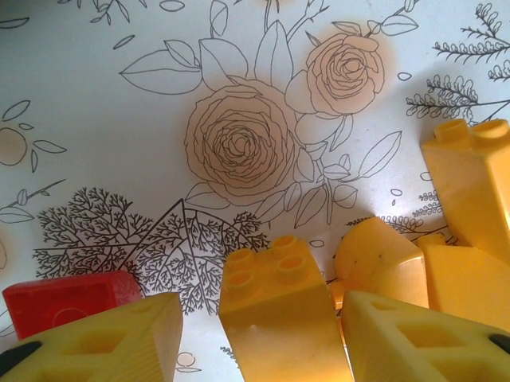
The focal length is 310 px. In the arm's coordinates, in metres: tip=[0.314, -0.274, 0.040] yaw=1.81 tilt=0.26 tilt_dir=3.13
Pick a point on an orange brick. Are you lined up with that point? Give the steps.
Orange brick: pixel (276, 294)
Spot straight below the gripper: (263, 304)
Offset right in the picture ≈ 0.004 m
Offset up in the picture ≈ 0.007 m
Picture right, in the arm's axes = (cos(yaw), sin(yaw)) = (cos(1.81), sin(1.81)) = (-0.237, 0.972)
Picture up, in the arm's axes = (-sin(yaw), cos(yaw)) = (-0.972, -0.237)
Move = offset right × picture right + offset up × picture up = 0.004 × (-0.237, 0.972) + 0.007 × (-0.972, -0.237) = (-0.008, 0.002) m
New position = tip + move = (0.314, -0.274) + (-0.008, 0.002) = (0.306, -0.272) m
Length of the move = √((-0.008)² + 0.002²) = 0.008 m
Lined up (within 0.02 m)? 0.008 < 0.02, so yes
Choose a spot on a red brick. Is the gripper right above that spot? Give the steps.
Red brick: pixel (68, 296)
Spot straight below the gripper: (263, 304)
Offset right in the picture ≈ -0.058 m
Offset up in the picture ≈ 0.005 m
Picture right, in the arm's axes = (cos(yaw), sin(yaw)) = (cos(1.81), sin(1.81)) = (-0.237, 0.972)
Picture up, in the arm's axes = (-sin(yaw), cos(yaw)) = (-0.972, -0.237)
Move = offset right × picture right + offset up × picture up = -0.058 × (-0.237, 0.972) + 0.005 × (-0.972, -0.237) = (0.009, -0.058) m
New position = tip + move = (0.314, -0.274) + (0.009, -0.058) = (0.323, -0.332) m
Length of the move = √(0.009² + (-0.058)²) = 0.059 m
Lined up (within 0.02 m)? 0.059 ≥ 0.02, so no
